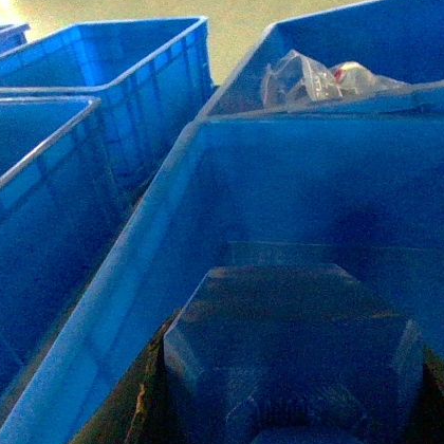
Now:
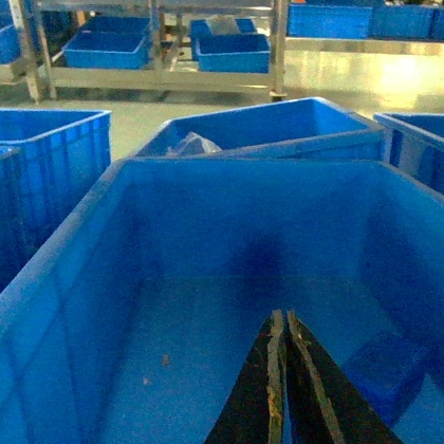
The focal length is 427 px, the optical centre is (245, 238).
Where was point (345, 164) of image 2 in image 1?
out of view
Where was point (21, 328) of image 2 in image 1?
[43, 430]
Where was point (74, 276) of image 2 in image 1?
[120, 320]
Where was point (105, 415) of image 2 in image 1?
hidden
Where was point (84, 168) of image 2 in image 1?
[178, 94]
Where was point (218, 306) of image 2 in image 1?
hidden
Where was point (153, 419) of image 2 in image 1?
hidden
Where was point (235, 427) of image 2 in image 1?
on the gripper
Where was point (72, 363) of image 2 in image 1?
hidden
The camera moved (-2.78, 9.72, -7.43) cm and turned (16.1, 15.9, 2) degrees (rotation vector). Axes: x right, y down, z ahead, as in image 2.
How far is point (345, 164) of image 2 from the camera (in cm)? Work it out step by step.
In image 1: out of view, so can't triangulate
Estimated depth ≈ 52.1 cm
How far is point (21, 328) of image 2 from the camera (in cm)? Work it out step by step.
In image 1: (43, 430)
Lens distortion: small
Without the rotation = (43, 430) rotated by (-16.1, -15.9, -2) degrees = (-192, 688)
Shift in y = 688 - 328 = 360 px
Pixels from centre = 688 - 238 = 450 px
Depth = (focal length × move down - pixels from centre × move ahead) / shift = (427 × 9.72 - 450 × (-7.43)) / 360 = (4150.44 - (-3343.5)) / 360 = 7493.94 / 360 = 20.8 cm
